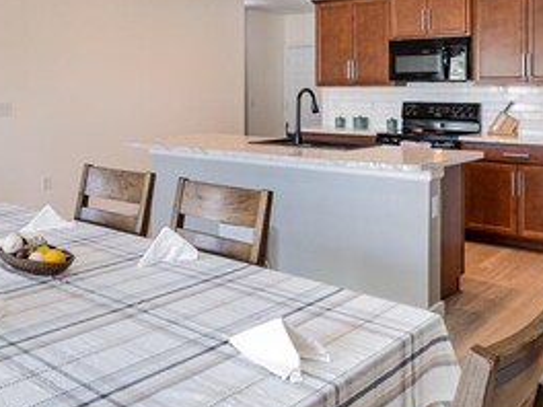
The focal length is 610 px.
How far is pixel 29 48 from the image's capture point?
511 cm

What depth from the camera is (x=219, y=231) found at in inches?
155

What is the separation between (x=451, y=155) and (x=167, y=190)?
6.21ft

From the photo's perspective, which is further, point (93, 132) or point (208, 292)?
point (93, 132)

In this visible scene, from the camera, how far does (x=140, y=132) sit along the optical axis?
248 inches

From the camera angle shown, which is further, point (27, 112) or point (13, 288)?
point (27, 112)

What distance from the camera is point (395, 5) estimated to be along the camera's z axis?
227 inches

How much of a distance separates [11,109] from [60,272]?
3862mm

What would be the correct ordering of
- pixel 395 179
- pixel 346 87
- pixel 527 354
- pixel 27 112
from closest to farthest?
1. pixel 527 354
2. pixel 395 179
3. pixel 27 112
4. pixel 346 87

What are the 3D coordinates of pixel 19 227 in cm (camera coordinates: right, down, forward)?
(-100, 9, 232)

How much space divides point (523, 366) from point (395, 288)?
2.54 metres

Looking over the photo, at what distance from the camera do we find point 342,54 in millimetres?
6304

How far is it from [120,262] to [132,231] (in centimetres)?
57

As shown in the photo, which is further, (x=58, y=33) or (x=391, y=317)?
(x=58, y=33)

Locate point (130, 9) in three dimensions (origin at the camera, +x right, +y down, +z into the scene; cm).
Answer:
(-148, -203, 597)

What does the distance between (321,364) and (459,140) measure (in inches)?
182

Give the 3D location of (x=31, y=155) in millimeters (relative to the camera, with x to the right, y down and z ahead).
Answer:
(-2181, -440, 5265)

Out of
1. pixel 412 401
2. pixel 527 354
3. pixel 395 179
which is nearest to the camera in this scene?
pixel 527 354

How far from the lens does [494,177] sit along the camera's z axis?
535 cm

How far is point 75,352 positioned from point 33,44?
182 inches

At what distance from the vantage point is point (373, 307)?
156 centimetres

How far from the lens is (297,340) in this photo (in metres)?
1.26

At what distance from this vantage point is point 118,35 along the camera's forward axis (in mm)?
5883
